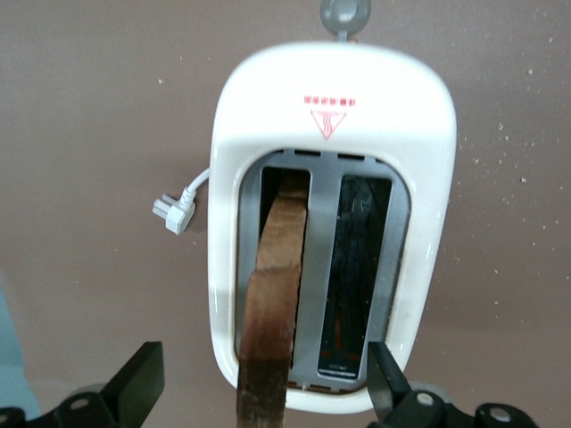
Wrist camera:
Question: Which has the larger distance to the camera, the toaster seen at (x=330, y=117) or point (x=249, y=214)?
Answer: Point (x=249, y=214).

Question: Where along the depth axis is point (x=161, y=163), counting from the camera in cm? Roughly is fine. Spell it out.
Answer: Thirty-five centimetres.

Question: Distance, point (x=54, y=347) to the toaster seen at (x=330, y=117) in cm? Roughly is fine. Spell it out.
Answer: Forty-nine centimetres.

